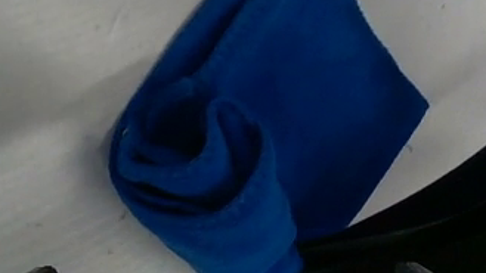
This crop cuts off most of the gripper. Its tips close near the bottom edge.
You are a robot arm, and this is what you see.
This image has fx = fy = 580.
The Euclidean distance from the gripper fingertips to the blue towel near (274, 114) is 10.7 cm.
